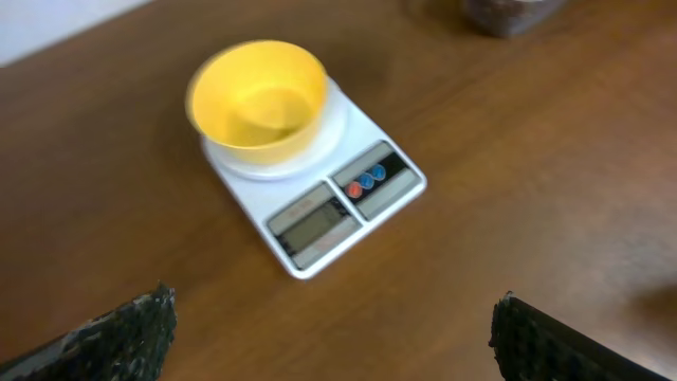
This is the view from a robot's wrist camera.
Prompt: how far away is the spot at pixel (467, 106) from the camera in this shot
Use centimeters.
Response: 38.3 centimeters

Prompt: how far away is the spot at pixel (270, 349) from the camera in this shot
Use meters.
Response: 0.281 meters

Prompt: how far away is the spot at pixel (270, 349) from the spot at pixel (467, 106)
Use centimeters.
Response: 31.7 centimeters

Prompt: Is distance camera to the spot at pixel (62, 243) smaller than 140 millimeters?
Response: no

